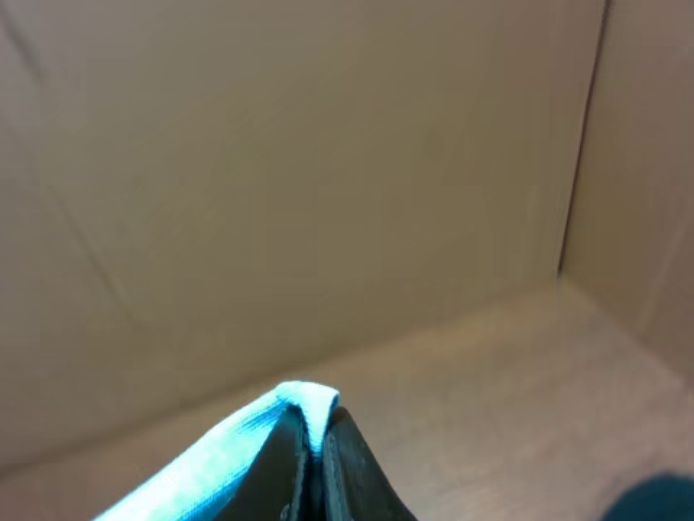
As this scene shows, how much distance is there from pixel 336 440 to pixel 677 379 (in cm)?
76.5

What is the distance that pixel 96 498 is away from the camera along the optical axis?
2.162ft

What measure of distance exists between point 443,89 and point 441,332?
1.324 ft

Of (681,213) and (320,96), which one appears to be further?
(681,213)

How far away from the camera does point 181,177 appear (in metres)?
0.522

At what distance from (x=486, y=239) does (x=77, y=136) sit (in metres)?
0.573

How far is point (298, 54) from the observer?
490mm

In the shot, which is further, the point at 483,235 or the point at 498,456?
the point at 483,235

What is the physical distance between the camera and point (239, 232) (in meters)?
0.588

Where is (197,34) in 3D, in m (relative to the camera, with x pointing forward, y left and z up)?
(0.446, 0.147, 0.221)

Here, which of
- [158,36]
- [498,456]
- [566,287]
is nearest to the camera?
[158,36]

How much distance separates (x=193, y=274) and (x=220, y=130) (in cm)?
19.5

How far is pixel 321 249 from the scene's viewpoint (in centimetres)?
64.7

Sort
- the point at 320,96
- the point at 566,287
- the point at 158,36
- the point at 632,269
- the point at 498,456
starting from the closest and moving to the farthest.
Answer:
the point at 158,36
the point at 320,96
the point at 498,456
the point at 632,269
the point at 566,287

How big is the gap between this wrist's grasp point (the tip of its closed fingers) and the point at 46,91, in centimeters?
47.9

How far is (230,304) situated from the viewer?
25.55 inches

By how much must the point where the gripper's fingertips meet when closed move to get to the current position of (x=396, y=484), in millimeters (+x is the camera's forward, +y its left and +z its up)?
(525, -71, -258)

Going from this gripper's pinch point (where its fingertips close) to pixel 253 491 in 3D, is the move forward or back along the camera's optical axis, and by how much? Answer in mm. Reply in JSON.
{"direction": "back", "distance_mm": 36}

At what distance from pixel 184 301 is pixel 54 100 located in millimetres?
289

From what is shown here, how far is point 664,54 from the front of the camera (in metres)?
0.532

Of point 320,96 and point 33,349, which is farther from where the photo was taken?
point 33,349

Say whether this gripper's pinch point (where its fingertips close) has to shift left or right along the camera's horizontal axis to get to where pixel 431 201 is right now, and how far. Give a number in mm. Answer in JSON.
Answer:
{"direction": "right", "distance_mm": 123}

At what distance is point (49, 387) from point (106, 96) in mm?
423

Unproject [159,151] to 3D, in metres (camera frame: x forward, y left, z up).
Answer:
(0.496, 0.204, 0.119)

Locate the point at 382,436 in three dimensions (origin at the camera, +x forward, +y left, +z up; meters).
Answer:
(0.673, -0.049, -0.250)

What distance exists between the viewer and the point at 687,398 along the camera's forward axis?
0.651m

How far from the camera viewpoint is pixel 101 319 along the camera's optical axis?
59.3 centimetres
